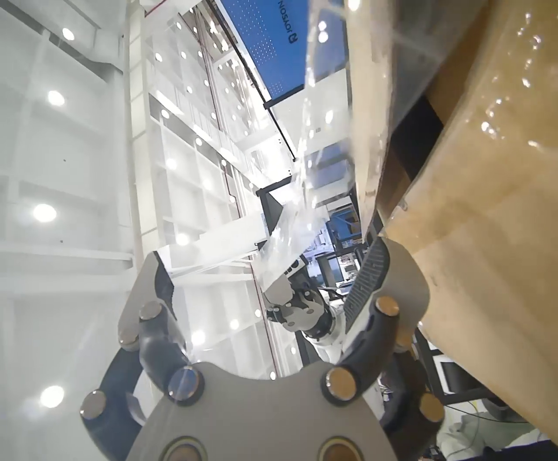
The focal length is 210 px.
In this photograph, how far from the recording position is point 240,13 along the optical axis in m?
1.591

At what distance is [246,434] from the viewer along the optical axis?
6.1cm
